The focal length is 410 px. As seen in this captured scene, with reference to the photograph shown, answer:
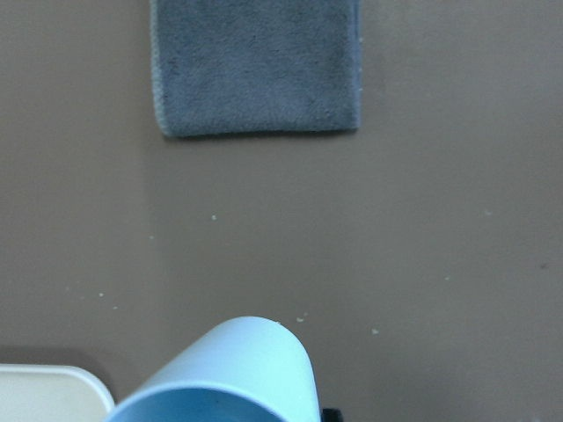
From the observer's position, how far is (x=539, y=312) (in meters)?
0.239

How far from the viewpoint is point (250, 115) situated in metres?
0.243

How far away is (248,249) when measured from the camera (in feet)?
0.855

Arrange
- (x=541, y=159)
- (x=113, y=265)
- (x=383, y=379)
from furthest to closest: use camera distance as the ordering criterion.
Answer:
(x=113, y=265), (x=383, y=379), (x=541, y=159)

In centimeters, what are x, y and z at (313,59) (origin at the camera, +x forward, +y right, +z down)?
(24.0, 1.8, -8.9)

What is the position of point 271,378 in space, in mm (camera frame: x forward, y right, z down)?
(137, -4, 57)

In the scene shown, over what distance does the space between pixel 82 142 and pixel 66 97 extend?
1.27 inches

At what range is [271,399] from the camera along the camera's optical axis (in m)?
0.124

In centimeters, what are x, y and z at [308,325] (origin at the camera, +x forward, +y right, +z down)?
(25.8, 1.6, 7.4)

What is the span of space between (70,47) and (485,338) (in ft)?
1.055

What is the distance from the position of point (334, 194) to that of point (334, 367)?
110mm

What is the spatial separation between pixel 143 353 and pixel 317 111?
0.196 meters

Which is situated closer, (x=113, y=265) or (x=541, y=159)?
(x=541, y=159)

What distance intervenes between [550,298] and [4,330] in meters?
0.360

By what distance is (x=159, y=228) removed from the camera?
0.268 meters

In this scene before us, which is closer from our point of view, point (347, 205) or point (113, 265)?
point (347, 205)

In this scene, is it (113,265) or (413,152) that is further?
(113,265)

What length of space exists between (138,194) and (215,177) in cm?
5.4

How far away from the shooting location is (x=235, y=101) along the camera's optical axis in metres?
0.244

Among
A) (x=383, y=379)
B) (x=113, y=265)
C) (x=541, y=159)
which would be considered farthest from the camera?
(x=113, y=265)

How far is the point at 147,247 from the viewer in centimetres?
27.0

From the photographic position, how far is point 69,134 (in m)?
0.273

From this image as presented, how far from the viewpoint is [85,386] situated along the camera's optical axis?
0.279 m
